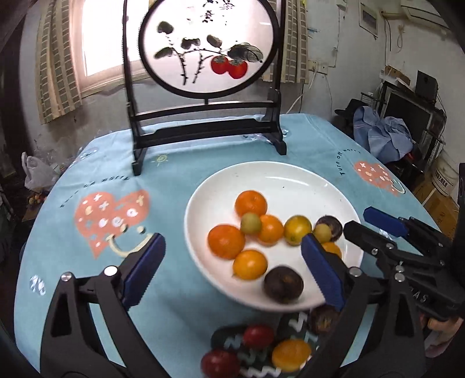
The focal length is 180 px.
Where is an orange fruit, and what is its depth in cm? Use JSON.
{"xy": [226, 240], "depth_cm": 18.9}
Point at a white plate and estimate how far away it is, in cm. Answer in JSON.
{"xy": [291, 189], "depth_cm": 31.0}
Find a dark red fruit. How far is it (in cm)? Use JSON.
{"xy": [257, 336], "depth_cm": 12.2}
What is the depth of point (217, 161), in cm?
37.3
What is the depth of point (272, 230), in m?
0.207
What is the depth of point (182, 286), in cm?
17.8
